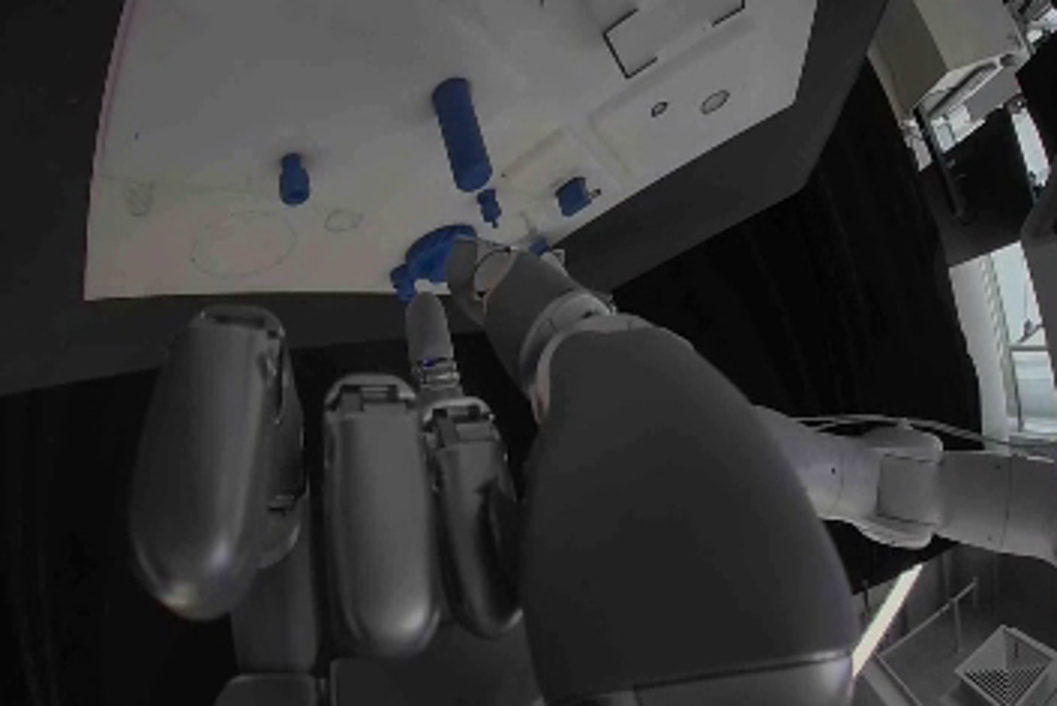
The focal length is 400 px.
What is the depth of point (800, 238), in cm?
119.8
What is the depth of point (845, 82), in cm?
28.1
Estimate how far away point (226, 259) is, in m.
0.196
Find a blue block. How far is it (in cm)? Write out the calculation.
Location: (469, 157)
Opposite edges: (447, 83), (477, 187)
Apparent size = √((477 - 447)² + (187 - 83)²) = 108 px
True size ≈ 3.9 cm
Distance = focal length × true size / apparent size = 400 × 3.9 / 108 = 14.4 cm
